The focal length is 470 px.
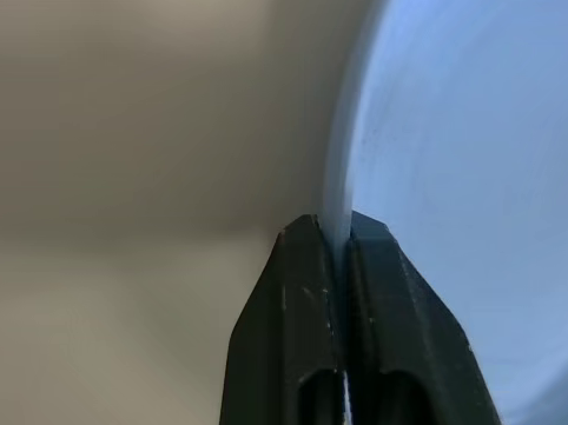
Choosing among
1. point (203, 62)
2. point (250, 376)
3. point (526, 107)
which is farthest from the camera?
point (526, 107)

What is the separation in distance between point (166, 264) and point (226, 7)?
0.177 feet

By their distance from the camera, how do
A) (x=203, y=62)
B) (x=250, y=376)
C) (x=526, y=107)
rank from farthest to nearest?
(x=526, y=107)
(x=203, y=62)
(x=250, y=376)

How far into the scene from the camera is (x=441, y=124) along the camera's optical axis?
0.359 ft

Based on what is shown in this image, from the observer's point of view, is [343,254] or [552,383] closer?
[343,254]

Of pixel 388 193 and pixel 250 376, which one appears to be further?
pixel 388 193

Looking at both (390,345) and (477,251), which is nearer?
(390,345)

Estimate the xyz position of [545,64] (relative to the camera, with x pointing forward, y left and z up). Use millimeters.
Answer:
(120, -69, 39)

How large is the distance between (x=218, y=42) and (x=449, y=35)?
0.174ft

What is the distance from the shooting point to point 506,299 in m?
0.137

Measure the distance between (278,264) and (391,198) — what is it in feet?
0.141

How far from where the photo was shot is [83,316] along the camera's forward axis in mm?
95

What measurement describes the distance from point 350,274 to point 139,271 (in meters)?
0.046

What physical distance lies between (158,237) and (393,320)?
53 mm

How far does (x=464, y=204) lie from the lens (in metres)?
0.119

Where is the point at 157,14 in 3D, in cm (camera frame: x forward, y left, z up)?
(8.6, 2.4, 3.7)

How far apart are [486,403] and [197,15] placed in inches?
3.19

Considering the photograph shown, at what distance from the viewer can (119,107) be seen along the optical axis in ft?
0.287

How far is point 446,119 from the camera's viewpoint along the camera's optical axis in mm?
110

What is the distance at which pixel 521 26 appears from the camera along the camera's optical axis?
11.4 centimetres

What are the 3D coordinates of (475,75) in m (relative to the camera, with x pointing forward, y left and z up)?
(0.111, -0.047, 0.033)

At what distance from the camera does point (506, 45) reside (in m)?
0.113

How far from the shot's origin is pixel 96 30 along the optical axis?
0.082 meters
